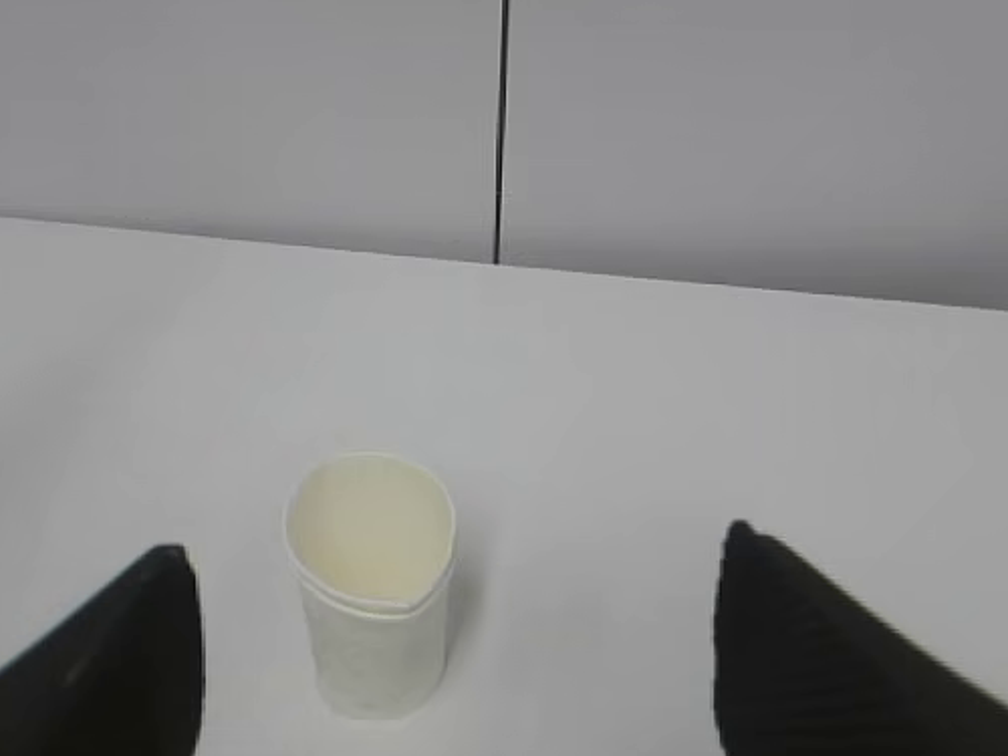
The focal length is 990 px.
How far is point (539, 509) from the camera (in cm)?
49.5
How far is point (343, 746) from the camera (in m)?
0.395
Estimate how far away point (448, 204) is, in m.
0.682
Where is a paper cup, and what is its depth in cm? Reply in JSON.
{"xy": [367, 519], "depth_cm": 40.6}
